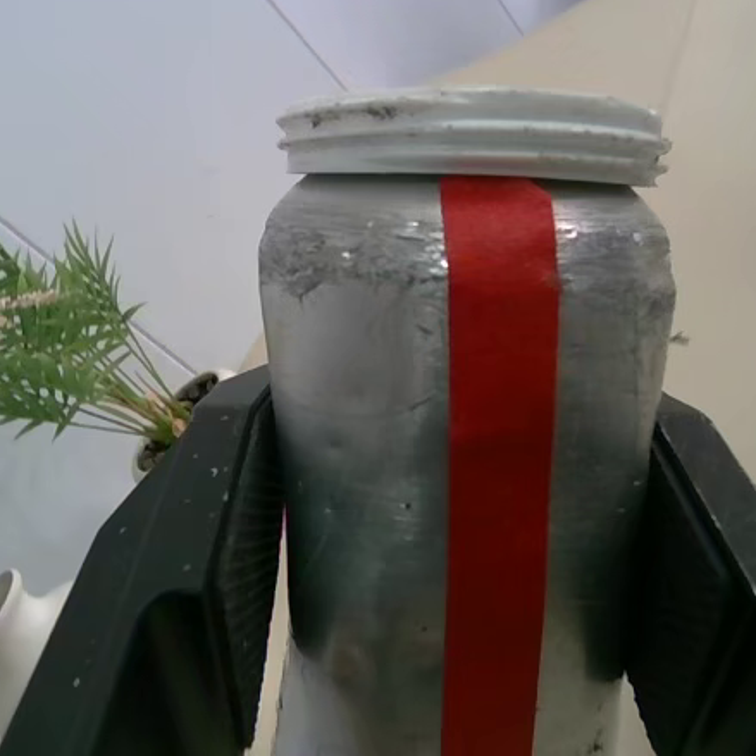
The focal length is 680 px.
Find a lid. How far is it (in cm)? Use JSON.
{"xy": [491, 131], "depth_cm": 6.3}
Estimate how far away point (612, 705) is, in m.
0.079
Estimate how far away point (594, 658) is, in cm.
7.4
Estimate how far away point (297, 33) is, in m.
0.782
